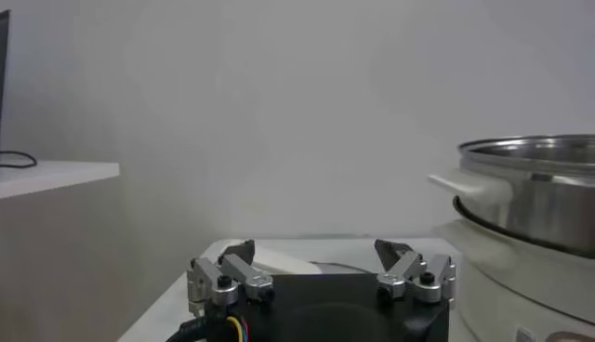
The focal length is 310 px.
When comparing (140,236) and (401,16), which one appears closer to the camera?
(401,16)

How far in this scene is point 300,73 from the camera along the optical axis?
61.3 cm

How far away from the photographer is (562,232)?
9.22 inches

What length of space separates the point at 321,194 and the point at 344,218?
75 millimetres

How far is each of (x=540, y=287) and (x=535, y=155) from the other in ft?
0.80

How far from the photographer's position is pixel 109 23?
2.071ft

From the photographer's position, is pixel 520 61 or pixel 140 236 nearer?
pixel 520 61

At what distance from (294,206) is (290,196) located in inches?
0.98

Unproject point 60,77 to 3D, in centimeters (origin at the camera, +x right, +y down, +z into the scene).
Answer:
(-53.1, -21.3, 67.0)

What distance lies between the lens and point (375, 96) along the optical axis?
608 millimetres

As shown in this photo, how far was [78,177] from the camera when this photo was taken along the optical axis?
0.40 m

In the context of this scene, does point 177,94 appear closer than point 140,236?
Yes

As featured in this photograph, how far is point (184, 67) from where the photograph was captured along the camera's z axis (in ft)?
2.08

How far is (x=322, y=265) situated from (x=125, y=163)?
50.4 centimetres

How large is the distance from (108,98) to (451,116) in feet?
2.39

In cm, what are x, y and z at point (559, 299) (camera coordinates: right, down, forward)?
(21.3, 10.3, 24.8)

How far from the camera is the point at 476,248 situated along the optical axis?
28.5 cm

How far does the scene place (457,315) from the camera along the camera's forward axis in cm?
38.6

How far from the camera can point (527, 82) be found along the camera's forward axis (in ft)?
1.88

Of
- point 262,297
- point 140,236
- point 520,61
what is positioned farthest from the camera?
point 140,236

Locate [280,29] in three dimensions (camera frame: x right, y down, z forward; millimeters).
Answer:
(-39, -284, 597)

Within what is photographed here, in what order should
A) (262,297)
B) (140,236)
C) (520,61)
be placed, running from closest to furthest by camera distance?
(262,297), (520,61), (140,236)

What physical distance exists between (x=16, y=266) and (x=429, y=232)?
1046 millimetres
